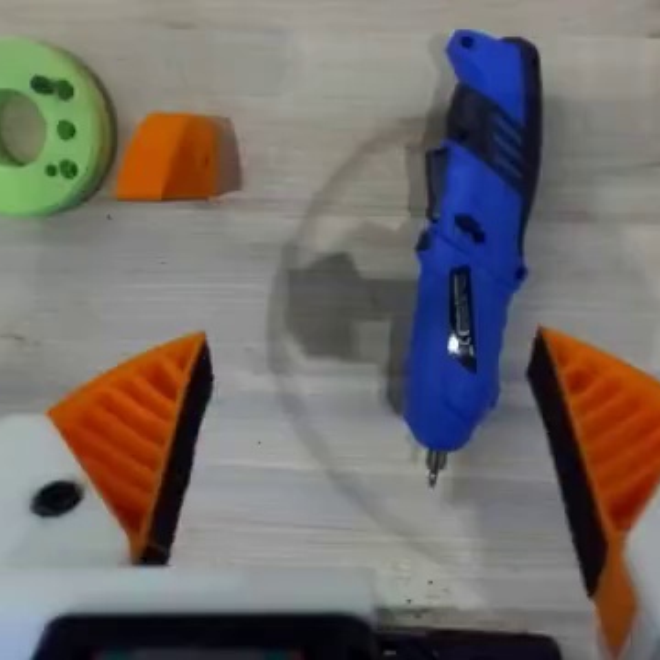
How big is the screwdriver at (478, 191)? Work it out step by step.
Actual size: about 19.9 cm
Edge pixels: (449, 451), (497, 36)
Apparent size = sqrt((497 - 449)^2 + (451 - 36)^2) = 418 px
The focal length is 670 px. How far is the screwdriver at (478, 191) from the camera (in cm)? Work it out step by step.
Depth = focal length * actual size / apparent size = 670 * 19.9 / 418 = 31.9 cm
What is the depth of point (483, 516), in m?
0.387
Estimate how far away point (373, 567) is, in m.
0.397
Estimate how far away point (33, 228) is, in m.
0.365
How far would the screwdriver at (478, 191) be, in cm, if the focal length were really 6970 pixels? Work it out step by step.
Depth = focal length * actual size / apparent size = 6970 * 19.9 / 418 = 331.8 cm
